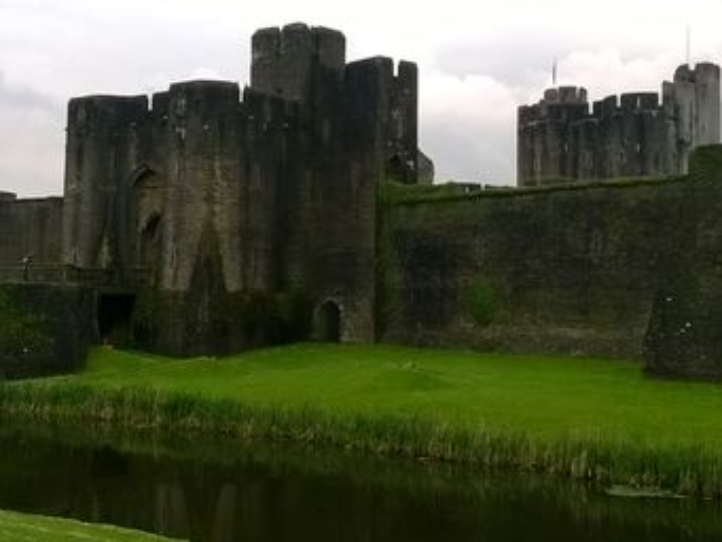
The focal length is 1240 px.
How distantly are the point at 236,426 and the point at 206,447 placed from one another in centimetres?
135

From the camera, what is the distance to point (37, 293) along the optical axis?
3684 cm

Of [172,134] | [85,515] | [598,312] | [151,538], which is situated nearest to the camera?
[151,538]

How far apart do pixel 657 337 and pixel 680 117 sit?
23671mm

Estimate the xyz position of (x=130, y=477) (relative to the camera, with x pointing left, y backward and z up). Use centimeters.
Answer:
(426, -2301, -381)

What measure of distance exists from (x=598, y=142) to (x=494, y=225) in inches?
650

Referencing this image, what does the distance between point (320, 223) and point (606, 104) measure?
15.9 metres

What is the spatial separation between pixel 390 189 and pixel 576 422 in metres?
19.3

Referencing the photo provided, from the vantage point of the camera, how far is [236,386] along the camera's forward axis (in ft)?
100

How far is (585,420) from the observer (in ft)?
77.9

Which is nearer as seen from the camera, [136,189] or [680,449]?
[680,449]

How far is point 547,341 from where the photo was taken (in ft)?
116

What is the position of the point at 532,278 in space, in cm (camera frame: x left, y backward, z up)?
(-496, -3607, -21)

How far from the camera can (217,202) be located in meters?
41.4

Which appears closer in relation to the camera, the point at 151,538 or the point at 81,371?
the point at 151,538

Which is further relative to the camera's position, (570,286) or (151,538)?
(570,286)

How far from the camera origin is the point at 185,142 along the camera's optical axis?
41.6 meters

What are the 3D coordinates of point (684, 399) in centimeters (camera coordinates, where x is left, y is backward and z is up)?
(-669, -2593, -264)

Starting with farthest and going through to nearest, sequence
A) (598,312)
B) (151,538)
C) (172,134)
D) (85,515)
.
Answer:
(172,134) > (598,312) > (85,515) > (151,538)

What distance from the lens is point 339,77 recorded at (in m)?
43.7

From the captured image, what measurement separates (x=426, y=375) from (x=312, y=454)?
16.1 ft

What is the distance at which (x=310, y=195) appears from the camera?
43.3 metres

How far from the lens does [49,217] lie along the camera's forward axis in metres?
49.5
